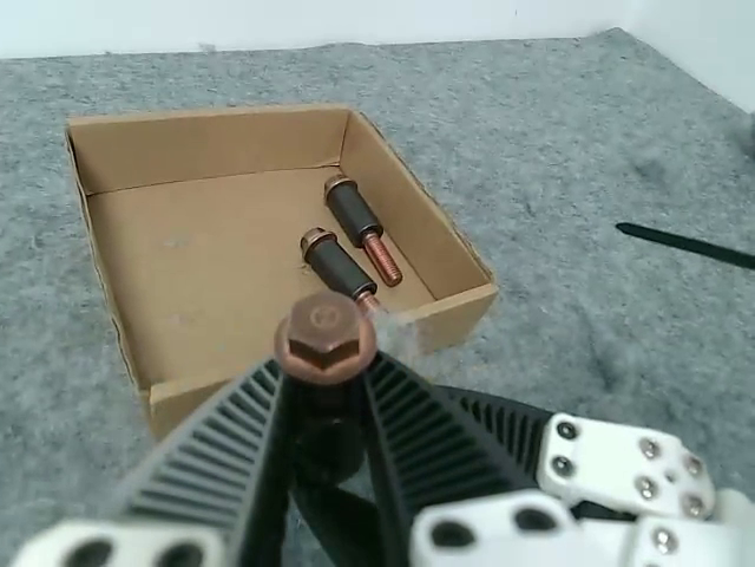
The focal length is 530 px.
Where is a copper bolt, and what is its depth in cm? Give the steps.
Position in the image: (326, 343)
Endpoints: (291, 308), (357, 374)
Apparent size = sqrt((357 - 291)^2 + (374 - 308)^2) = 93 px
Actual size: about 1.9 cm
Depth = focal length * actual size / apparent size = 530 * 1.9 / 93 = 10.8 cm
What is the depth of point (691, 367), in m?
0.286
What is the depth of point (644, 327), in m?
0.299
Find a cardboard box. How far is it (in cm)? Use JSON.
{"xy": [201, 201], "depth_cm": 28.6}
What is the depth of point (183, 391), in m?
0.172
